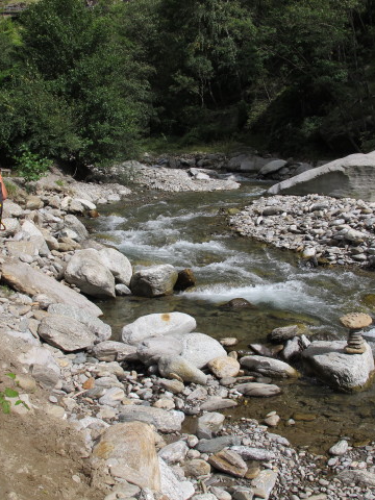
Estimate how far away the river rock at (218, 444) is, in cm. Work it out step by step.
Edges: (195, 448), (241, 440)
Real size ≈ 38.5 cm
Apparent size = sqrt((241 - 195)^2 + (448 - 440)^2) = 47 px
Focal length ≈ 520 px
Distance = focal length * real size / apparent size = 520 * 38.5 / 47 = 426.0 cm
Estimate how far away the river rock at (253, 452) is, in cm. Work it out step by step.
Edges: (230, 449), (276, 456)
Real size ≈ 37.5 cm
Apparent size = sqrt((276 - 230)^2 + (456 - 449)^2) = 47 px
Distance = focal length * real size / apparent size = 520 * 37.5 / 47 = 414.9 cm
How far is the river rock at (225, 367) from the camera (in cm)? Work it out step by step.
Edges: (207, 366), (240, 366)
Real size ≈ 36.0 cm
Apparent size = 240 - 207 = 33 px
Distance = focal length * real size / apparent size = 520 * 36.0 / 33 = 567.3 cm
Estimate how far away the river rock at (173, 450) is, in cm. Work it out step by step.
Edges: (159, 456), (187, 444)
Real size ≈ 24.0 cm
Apparent size = sqrt((187 - 159)^2 + (456 - 444)^2) = 30 px
Distance = focal length * real size / apparent size = 520 * 24.0 / 30 = 416.0 cm
